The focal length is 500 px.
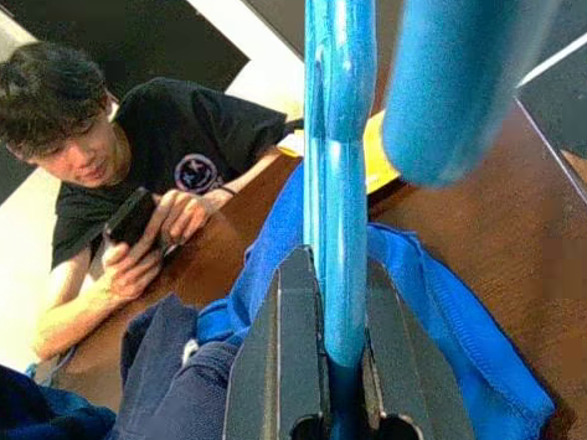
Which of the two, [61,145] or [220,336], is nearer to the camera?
[220,336]

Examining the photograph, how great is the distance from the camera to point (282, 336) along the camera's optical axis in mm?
77

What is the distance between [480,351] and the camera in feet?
0.688

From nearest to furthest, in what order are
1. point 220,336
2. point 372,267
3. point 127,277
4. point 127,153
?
point 372,267 < point 220,336 < point 127,277 < point 127,153

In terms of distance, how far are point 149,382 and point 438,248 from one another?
0.211 meters

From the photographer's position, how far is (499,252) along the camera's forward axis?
0.253 metres

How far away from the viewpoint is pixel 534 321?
21.5cm

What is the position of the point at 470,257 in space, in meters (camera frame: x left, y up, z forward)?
(-0.092, -0.019, 0.266)

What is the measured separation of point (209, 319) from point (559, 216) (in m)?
0.228

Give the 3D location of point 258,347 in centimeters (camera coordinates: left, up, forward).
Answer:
(0.6, -1.9, 7.8)

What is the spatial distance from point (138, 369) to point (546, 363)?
0.272 meters

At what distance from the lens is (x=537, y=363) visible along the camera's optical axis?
0.202 meters

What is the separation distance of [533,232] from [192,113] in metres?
0.772

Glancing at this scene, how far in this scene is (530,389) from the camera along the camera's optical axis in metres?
0.188

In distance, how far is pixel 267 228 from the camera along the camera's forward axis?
0.321m

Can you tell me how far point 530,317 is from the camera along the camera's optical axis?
0.218 metres

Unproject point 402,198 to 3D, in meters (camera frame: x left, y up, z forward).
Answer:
(-0.074, 0.015, 0.350)

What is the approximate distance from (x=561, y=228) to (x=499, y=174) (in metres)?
0.062

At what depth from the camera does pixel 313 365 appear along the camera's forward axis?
72 mm

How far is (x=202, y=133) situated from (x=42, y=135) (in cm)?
27.5

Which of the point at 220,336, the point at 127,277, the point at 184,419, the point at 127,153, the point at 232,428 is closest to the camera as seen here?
the point at 232,428

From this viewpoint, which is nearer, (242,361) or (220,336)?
(242,361)

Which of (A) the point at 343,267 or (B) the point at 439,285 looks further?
(B) the point at 439,285
